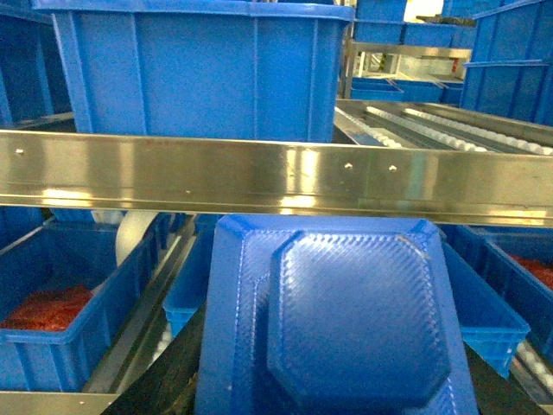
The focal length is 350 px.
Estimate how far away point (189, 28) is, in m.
0.37
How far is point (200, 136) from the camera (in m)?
0.43
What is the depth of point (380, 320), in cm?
6.1
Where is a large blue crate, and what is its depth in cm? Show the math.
Location: (194, 68)
Edge pixels: (64, 62), (337, 74)
Span in pixels = √((337 - 64)² + (74 - 62)²) = 273 px
Real span ≈ 30.7 cm
Depth = focal length · real span / span in pixels = 350 · 30.7 / 273 = 39.4 cm
